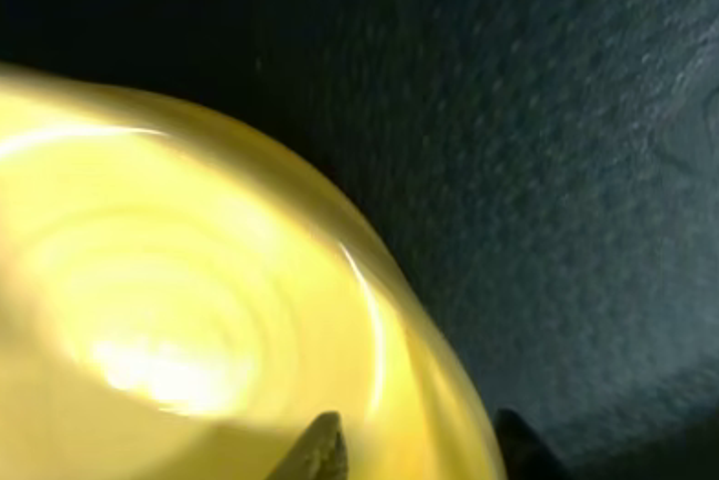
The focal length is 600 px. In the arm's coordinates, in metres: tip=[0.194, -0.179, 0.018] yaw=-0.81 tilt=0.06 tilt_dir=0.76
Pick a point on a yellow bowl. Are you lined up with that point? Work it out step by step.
Yellow bowl: pixel (123, 294)
Spot straight below the gripper: (419, 396)
Error right in the picture ≈ -0.053 m
Error up in the picture ≈ 0.016 m
Picture right, in the arm's axes = (cos(yaw), sin(yaw)) = (cos(-0.81), sin(-0.81)) = (0.689, -0.724)
Picture up, in the arm's axes = (-sin(yaw), cos(yaw)) = (0.724, 0.689)
Move = error right · picture right + error up · picture up = -0.053 · (0.689, -0.724) + 0.016 · (0.724, 0.689) = (-0.025, 0.049) m
New position = tip + move = (0.194, -0.179) + (-0.025, 0.049) = (0.169, -0.130) m
Length of the move = √((-0.025)² + 0.049²) = 0.055 m
Lined up (within 0.02 m)? 0.055 ≥ 0.02, so no
